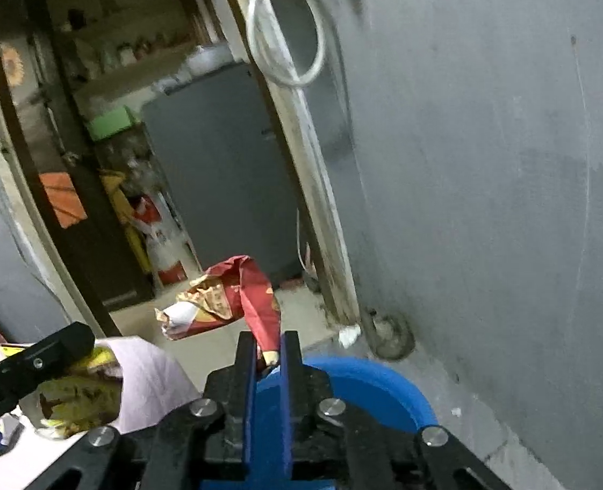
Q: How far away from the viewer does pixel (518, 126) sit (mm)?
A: 356 mm
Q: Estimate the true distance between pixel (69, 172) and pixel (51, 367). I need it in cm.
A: 152.3 cm
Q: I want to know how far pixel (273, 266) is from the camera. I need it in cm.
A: 128.2 cm
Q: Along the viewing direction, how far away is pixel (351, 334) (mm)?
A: 966 mm
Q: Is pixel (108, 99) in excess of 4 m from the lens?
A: no
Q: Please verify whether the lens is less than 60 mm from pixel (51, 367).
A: no
